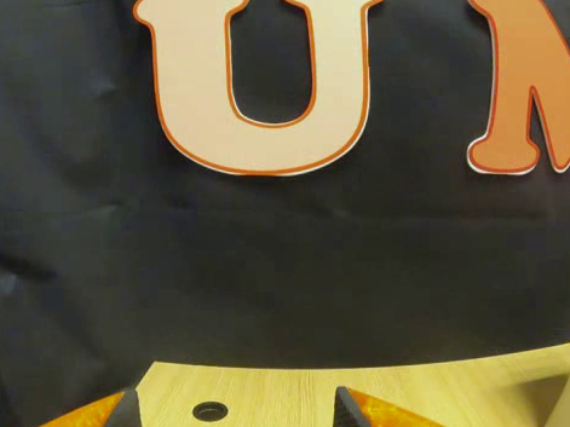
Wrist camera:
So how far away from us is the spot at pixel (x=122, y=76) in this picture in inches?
18.4 inches.
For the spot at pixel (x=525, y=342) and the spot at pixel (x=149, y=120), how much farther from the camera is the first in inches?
4.8 inches.
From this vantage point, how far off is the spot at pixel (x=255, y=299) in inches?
22.8 inches.
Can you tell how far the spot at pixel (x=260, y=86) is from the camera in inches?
18.1 inches.
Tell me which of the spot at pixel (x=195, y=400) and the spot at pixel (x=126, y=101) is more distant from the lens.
The spot at pixel (x=195, y=400).
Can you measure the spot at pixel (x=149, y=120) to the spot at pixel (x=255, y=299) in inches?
13.3 inches.
